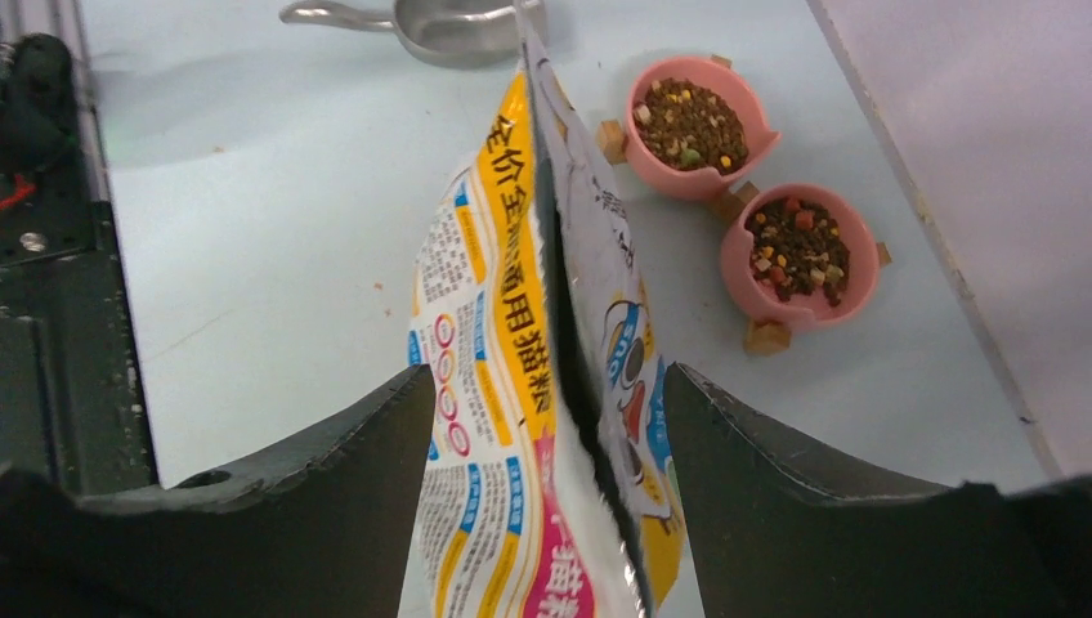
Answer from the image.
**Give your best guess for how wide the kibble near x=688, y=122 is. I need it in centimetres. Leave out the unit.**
10.8

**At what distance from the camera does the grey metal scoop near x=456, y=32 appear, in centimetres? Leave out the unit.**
51.7

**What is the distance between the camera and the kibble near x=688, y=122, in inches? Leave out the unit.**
19.5

